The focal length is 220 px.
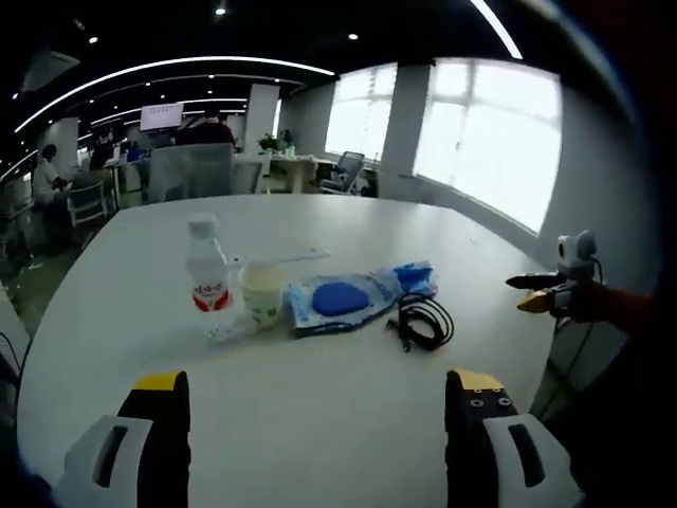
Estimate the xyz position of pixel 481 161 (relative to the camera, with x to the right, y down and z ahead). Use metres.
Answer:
(1.612, -1.137, 1.785)

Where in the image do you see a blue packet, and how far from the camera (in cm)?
[416, 278], 47.2 cm

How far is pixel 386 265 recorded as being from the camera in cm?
53.3

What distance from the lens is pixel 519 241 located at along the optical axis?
1.553 m

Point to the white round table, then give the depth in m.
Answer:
(317, 413), 0.228 m

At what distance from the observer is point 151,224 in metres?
0.603

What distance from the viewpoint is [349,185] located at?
254.5cm

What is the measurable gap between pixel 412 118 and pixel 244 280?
3096 millimetres

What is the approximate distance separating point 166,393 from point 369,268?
1.558ft

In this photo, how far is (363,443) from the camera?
0.196 metres

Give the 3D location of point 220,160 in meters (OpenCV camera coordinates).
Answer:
(-0.575, -0.562, 0.972)

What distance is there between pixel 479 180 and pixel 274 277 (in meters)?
2.485

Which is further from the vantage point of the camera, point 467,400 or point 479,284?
point 479,284

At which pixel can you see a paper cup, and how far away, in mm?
(262, 293), 292 mm

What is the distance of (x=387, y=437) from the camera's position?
20.3 centimetres

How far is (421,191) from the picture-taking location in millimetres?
2506

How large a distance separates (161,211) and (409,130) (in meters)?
2.921

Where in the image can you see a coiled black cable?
(422,321)

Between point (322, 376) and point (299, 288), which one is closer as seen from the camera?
point (322, 376)

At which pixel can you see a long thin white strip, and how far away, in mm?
(277, 256), 510 mm

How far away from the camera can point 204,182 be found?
3.168 ft

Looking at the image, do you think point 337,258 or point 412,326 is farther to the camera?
point 337,258

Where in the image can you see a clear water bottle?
(208,282)
